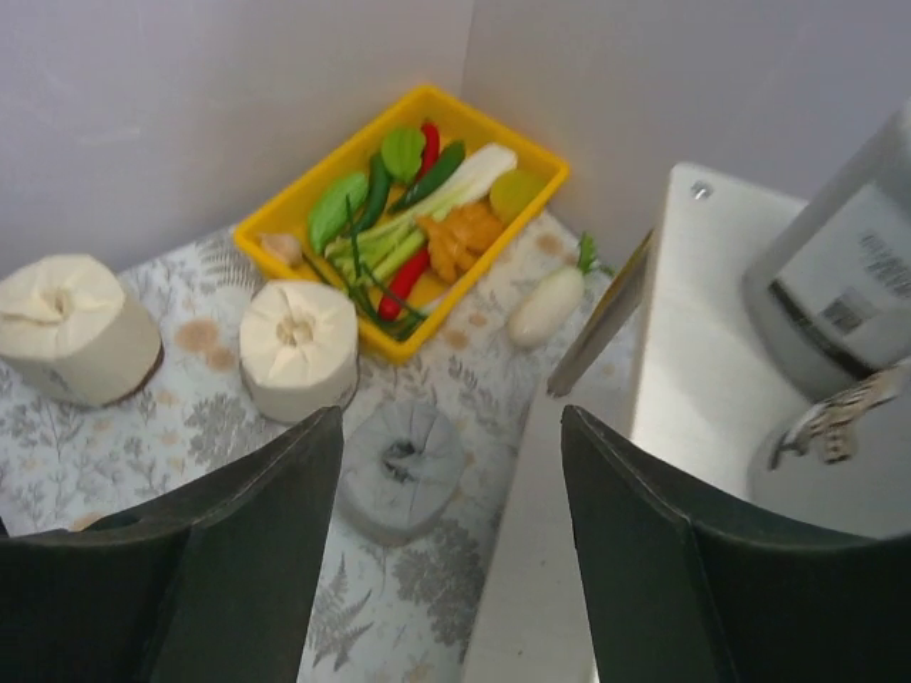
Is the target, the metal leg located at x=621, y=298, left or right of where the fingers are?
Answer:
right
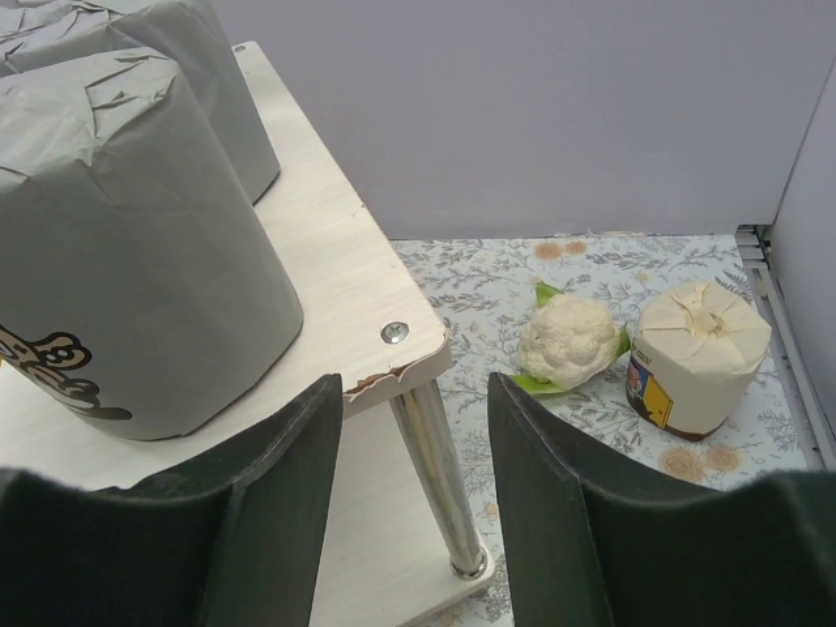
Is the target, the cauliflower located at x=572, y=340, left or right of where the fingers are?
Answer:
right
